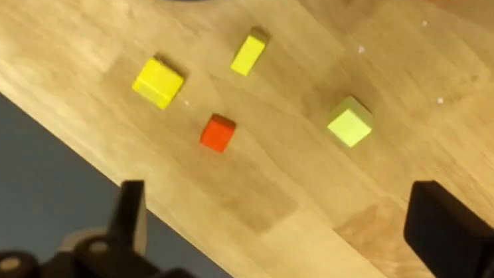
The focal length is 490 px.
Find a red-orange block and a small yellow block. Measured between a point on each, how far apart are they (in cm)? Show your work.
Red-orange block: at (220, 130), depth ≈ 51.6 cm
Small yellow block: at (349, 126), depth ≈ 47.5 cm
Difference in the image plane ≈ 12.4 cm
Depth difference = 51.6 - 47.5 = 4.1 cm
Straight-line distance = sqrt(difference in the image plane^2 + depth difference^2) = sqrt(12.4^2 + 4.1^2) = 13.1 cm
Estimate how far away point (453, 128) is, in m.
0.49
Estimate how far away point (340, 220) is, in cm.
56.7
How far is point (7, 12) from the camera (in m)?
0.51
